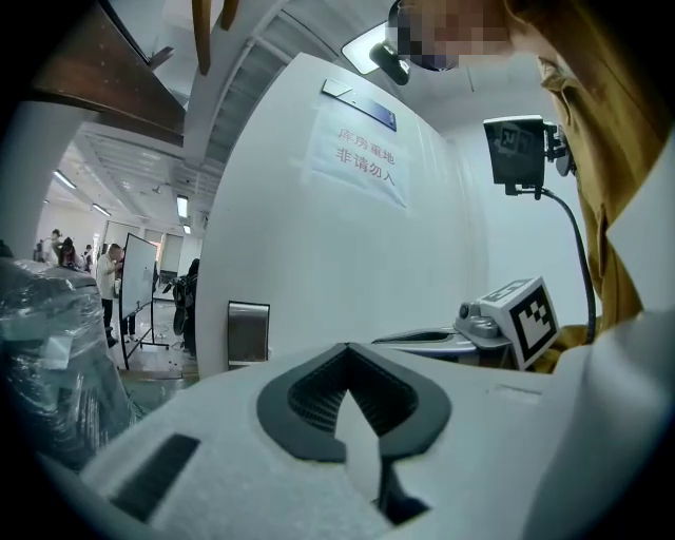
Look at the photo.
What's the camera's distance to the spot at pixel (x=246, y=245), in m? Tell me briefly. It's 0.247 m away.
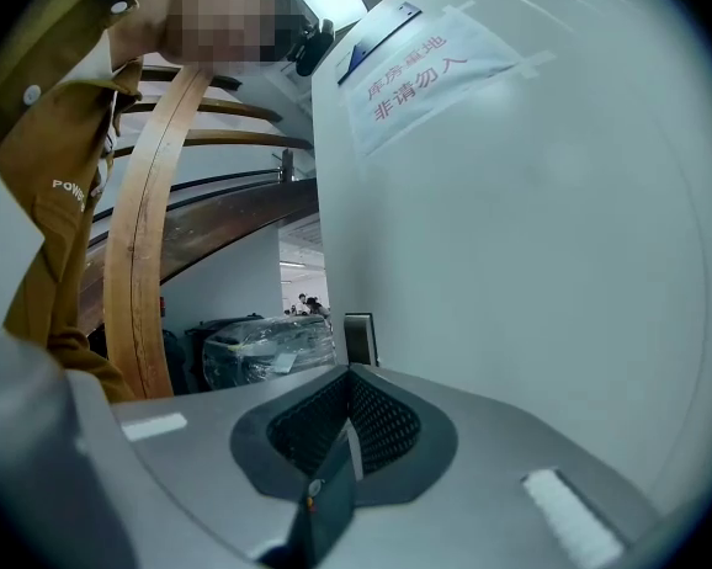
What's the camera's distance to the spot at pixel (x=323, y=225), in m? Tell me briefly. It's 0.428 m away.
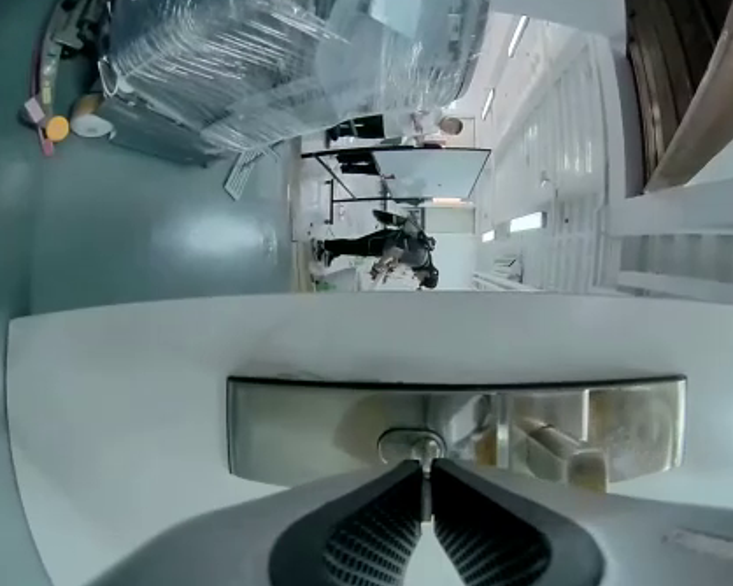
What's the camera's distance to the spot at pixel (x=562, y=467), in m? Tell me briefly. It's 0.092 m away.
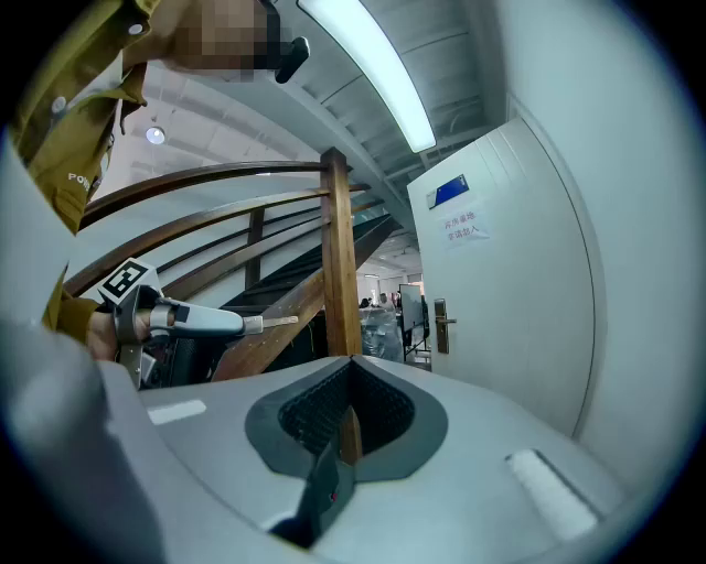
What's the camera's distance to the spot at pixel (x=275, y=169), in m? Tell me briefly. It's 0.733 m away.
